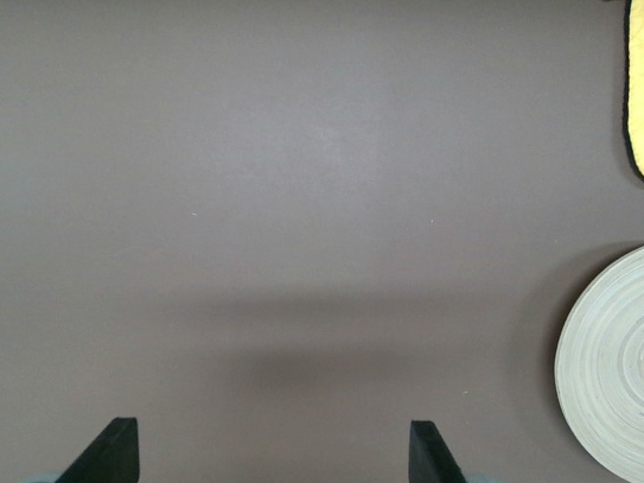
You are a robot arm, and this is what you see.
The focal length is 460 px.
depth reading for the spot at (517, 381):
55.8 centimetres
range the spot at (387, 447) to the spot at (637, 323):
32.5 centimetres
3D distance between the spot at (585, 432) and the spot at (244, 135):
52.7 centimetres
